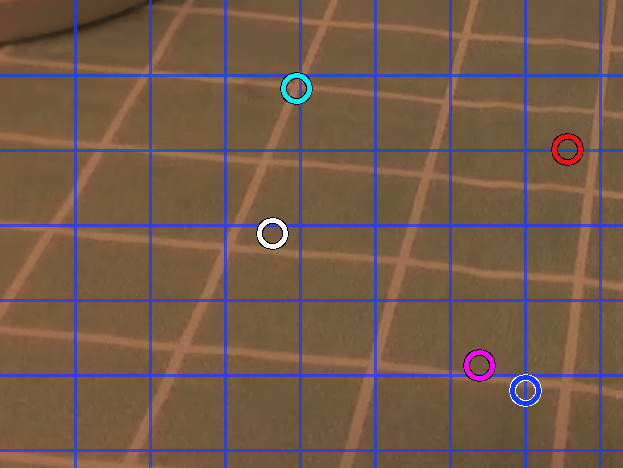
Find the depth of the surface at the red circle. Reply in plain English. Around 15.3 inches.
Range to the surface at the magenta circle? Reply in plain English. I'd say 12.5 inches.
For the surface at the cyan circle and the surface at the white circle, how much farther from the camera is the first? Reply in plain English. It's 2.3 inches farther away.
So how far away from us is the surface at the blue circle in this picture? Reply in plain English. Roughly 12.2 inches from the viewpoint.
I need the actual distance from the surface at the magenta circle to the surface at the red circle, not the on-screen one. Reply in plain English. About 3.9 inches, straight-line.
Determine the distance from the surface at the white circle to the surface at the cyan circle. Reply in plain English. Around 2.9 inches, point to point.
